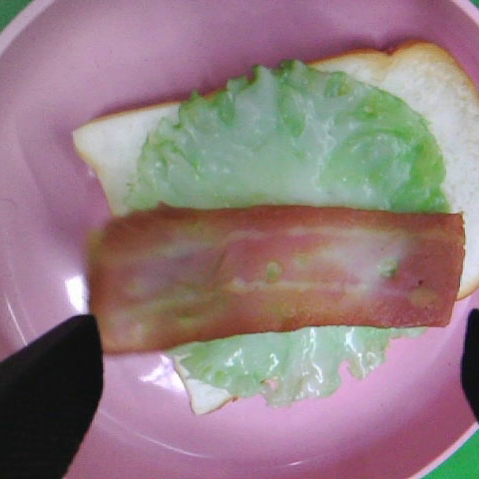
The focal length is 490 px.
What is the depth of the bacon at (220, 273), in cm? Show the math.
Real size ~ 12.4 cm
Edge pixels: (89, 283), (462, 256)
Apparent size = sqrt((462 - 89)**2 + (283 - 256)**2) = 374 px
Depth = focal length * real size / apparent size = 490 * 12.4 / 374 = 16.2 cm
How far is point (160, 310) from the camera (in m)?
0.156
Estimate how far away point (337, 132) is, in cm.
16.0
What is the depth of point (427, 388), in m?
0.204
